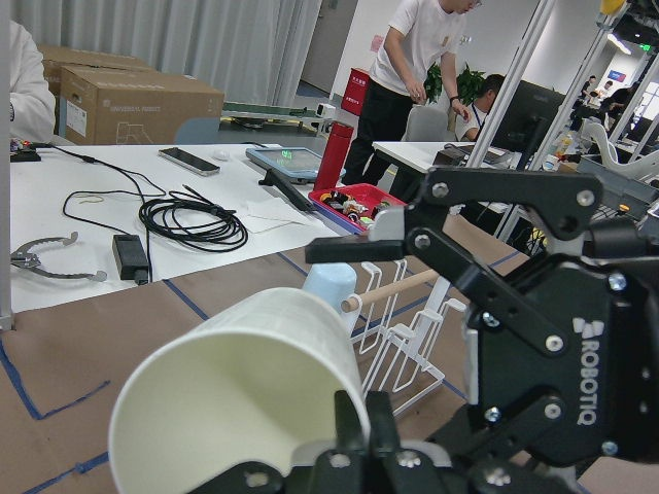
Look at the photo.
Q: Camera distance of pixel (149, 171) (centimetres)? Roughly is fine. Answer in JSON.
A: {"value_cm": 123}
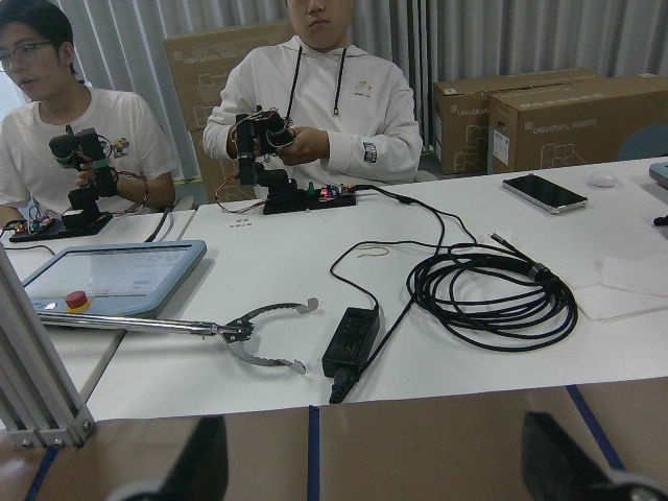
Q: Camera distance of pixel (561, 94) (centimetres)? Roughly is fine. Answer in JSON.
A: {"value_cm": 251}
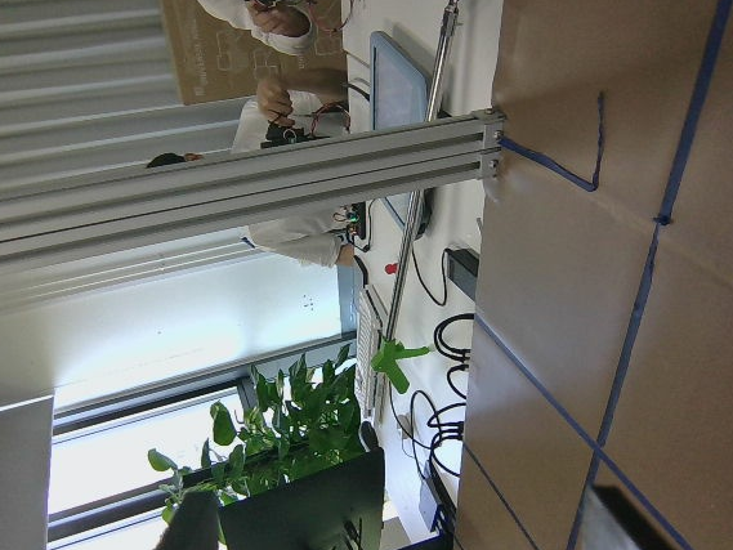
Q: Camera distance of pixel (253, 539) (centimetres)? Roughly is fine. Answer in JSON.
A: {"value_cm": 109}
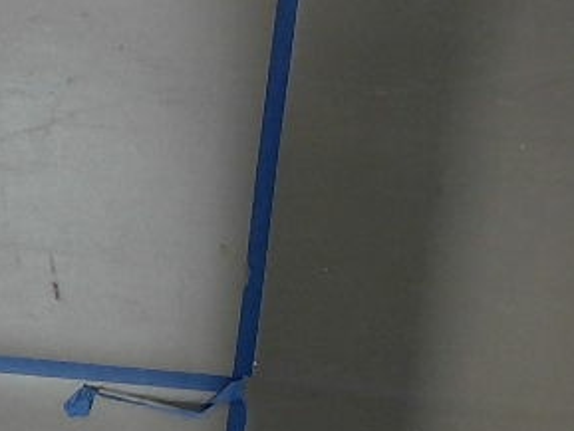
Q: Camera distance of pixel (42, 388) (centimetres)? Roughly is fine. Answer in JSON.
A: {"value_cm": 49}
